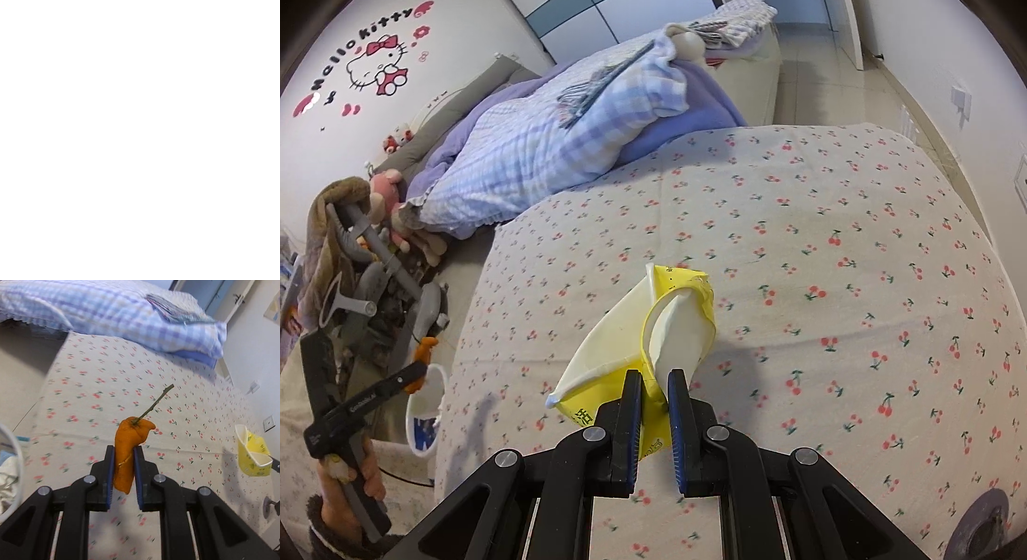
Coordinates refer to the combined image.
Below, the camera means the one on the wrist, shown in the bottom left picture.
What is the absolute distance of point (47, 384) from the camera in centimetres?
24.2

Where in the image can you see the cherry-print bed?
(154,396)

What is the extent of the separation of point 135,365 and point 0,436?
1.127 feet

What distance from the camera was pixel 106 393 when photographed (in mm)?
271

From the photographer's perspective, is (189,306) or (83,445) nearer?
(83,445)

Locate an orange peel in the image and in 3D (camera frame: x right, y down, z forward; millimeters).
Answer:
(130, 449), at (-7, 22, 111)

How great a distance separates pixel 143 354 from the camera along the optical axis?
0.38 metres

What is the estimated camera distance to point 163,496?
0.221ft

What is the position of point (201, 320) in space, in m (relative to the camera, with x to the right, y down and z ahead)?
(0.207, -0.315, 0.373)

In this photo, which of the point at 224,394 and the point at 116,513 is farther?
the point at 224,394

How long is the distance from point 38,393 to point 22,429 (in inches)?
7.24

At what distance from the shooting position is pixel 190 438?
298 millimetres

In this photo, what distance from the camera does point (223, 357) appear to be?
1.62m

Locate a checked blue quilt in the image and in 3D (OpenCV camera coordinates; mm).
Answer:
(93, 304), at (-145, -387, 374)

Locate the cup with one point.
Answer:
(251, 455)

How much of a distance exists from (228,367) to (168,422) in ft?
5.44

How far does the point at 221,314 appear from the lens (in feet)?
5.63

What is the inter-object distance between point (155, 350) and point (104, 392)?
0.24 metres

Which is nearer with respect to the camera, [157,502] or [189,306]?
[157,502]

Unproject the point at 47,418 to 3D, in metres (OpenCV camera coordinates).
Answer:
(-0.149, -0.001, 0.209)

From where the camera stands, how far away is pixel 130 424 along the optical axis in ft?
0.40
